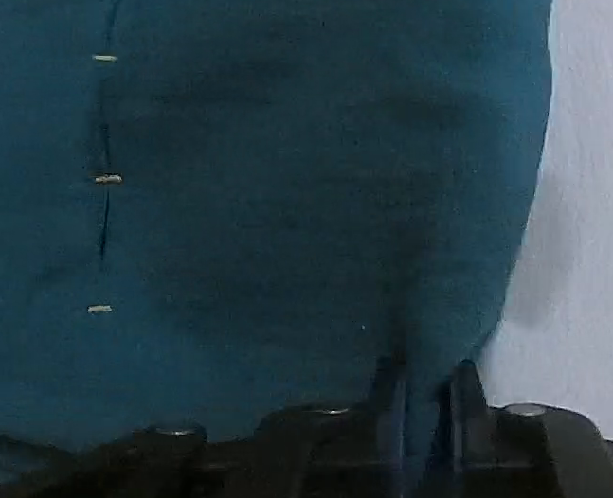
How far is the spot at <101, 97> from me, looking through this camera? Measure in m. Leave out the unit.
0.20
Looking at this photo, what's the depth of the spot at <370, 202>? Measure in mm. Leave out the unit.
157
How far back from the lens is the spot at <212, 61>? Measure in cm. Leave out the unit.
19
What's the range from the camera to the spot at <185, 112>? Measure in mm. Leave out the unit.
188
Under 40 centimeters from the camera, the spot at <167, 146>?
yes
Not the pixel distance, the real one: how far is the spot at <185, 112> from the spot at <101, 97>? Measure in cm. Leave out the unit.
3
